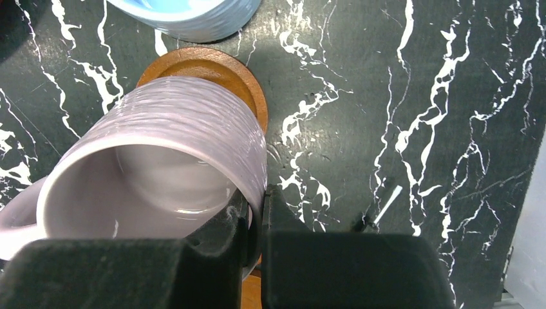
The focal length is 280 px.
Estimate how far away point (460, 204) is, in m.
0.29
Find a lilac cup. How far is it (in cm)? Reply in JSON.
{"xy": [161, 142], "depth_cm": 9.6}
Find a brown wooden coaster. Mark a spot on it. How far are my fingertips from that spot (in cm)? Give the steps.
Where the fingertips would meet: pixel (258, 190), depth: about 14.9 cm
Brown wooden coaster: pixel (248, 84), depth: about 22.3 cm
Forward = object depth - fingertip depth = 22.3 - 14.9 = 7.4 cm
Right of the fingertips: about -1.2 cm
Down from the fingertips: about -7.6 cm
Straight-line distance = sqrt(forward^2 + right^2 + down^2) = sqrt(7.4^2 + (-1.2)^2 + (-7.6)^2) = 10.7 cm
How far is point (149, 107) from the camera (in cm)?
11.6
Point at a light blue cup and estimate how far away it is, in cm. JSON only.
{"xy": [193, 16], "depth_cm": 13.1}
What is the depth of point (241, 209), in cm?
10.4
